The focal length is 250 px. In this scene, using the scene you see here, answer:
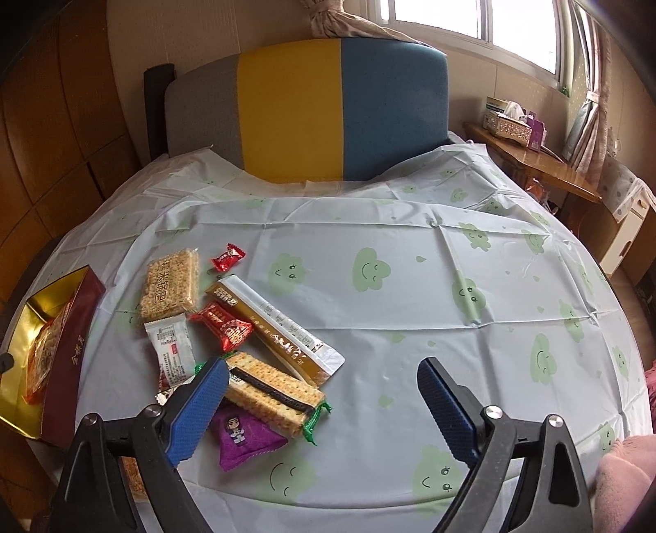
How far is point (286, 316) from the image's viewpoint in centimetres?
24.7

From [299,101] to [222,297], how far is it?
0.76 meters

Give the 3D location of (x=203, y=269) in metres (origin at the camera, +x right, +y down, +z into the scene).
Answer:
(-0.154, -0.022, 0.303)

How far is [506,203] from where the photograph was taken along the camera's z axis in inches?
16.10

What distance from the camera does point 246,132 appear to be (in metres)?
0.76

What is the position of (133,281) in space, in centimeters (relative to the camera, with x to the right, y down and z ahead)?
(-27.7, -0.8, 29.5)

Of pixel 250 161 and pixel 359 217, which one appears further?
pixel 250 161

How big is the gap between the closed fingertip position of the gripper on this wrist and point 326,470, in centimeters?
10.7

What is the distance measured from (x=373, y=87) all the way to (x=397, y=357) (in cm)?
82.2

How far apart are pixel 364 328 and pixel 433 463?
0.473ft

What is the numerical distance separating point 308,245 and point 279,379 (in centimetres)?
18.4

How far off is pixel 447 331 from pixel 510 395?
0.10 meters

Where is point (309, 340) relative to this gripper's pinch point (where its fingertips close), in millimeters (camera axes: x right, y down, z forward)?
(-13, 13, 99)

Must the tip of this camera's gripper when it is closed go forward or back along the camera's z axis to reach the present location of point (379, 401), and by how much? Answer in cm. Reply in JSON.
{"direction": "forward", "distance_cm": 6.3}

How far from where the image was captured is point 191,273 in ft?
0.90

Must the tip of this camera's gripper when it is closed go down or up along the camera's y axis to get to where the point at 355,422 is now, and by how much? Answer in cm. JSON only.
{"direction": "down", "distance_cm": 7.3}

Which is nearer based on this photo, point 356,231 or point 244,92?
point 356,231

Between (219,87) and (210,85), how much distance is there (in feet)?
0.16

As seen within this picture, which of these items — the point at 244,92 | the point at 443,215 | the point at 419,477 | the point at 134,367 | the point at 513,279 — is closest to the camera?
the point at 419,477

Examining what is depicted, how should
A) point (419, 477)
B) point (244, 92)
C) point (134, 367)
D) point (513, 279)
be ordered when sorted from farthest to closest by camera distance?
1. point (244, 92)
2. point (513, 279)
3. point (134, 367)
4. point (419, 477)

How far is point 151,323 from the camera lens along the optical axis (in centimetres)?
22.8

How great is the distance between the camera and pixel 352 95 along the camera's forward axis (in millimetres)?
645

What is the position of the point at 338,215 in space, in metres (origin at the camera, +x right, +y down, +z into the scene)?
(0.023, -0.106, 0.362)

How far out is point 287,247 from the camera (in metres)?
0.32

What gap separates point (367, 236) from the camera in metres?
0.33

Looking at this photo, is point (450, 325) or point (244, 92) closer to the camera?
point (450, 325)

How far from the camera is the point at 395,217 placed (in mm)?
352
